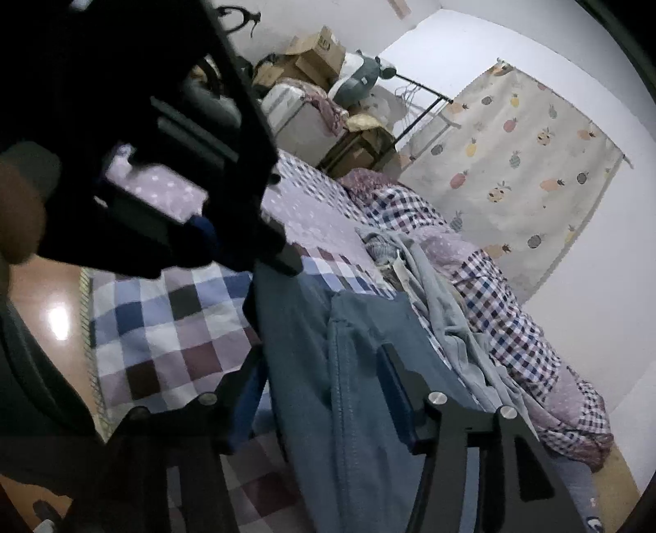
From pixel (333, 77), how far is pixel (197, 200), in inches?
That's roughly 62.9 in.
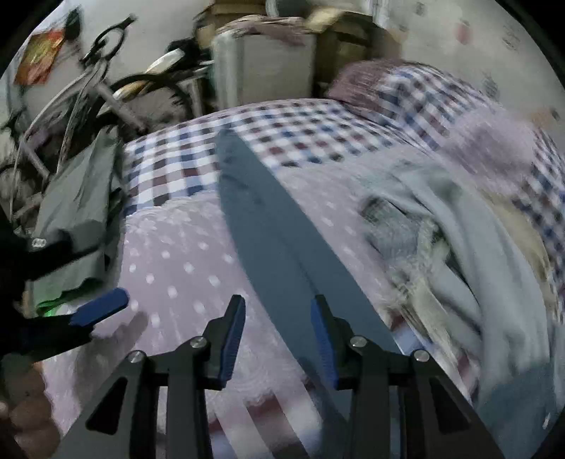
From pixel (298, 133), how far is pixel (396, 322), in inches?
That's roughly 14.6 in.
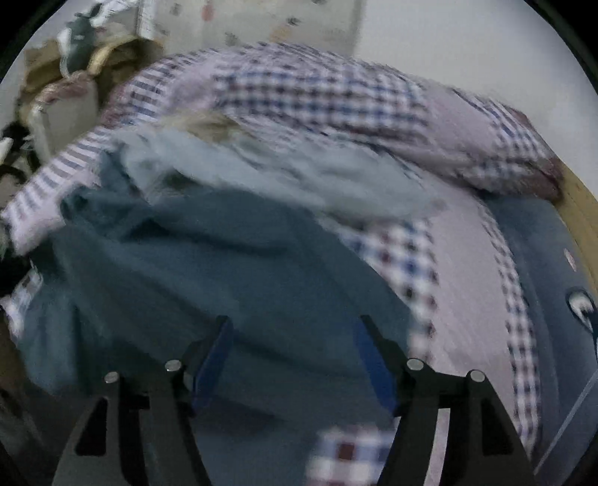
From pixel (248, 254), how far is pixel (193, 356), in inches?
That's roughly 9.4 in.
